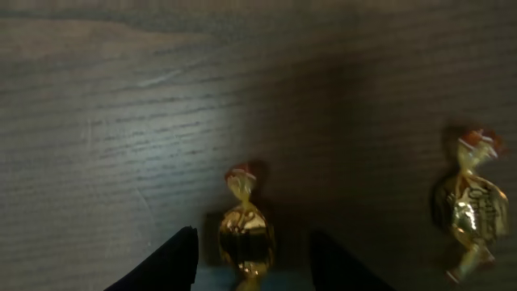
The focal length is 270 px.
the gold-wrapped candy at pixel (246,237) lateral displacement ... 0.004 m to the left
